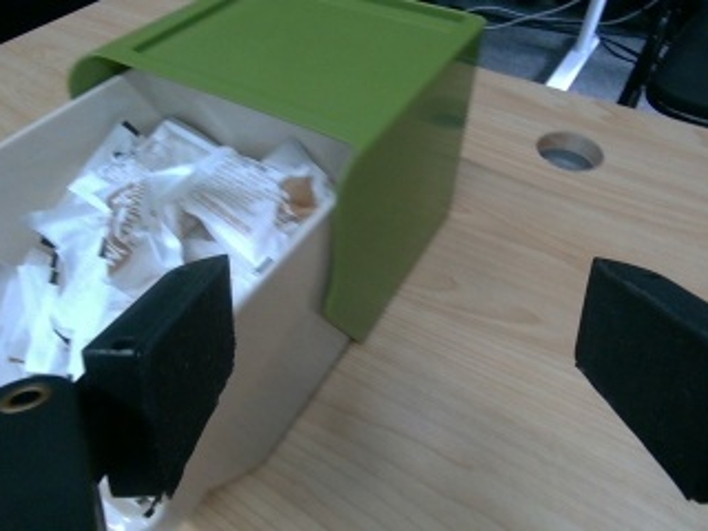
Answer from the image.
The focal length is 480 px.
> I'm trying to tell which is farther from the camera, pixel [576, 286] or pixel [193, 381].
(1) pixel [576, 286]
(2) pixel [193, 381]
(1)
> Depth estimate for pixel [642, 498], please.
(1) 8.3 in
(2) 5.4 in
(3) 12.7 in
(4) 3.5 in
(1)
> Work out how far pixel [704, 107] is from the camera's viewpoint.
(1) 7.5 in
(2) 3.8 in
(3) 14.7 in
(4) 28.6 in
(4)
